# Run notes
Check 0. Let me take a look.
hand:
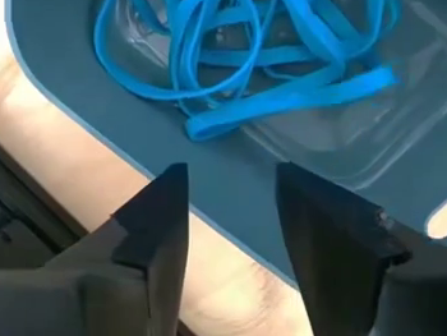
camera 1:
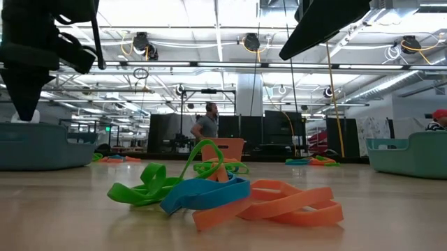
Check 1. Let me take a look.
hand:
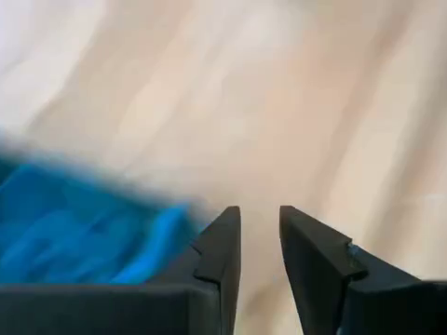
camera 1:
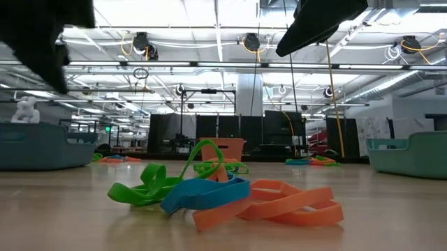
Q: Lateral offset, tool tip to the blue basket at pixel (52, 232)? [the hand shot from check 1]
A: Close to 11.9 cm left.
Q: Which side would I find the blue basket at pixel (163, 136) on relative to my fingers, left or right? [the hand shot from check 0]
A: Left, judging by the image.
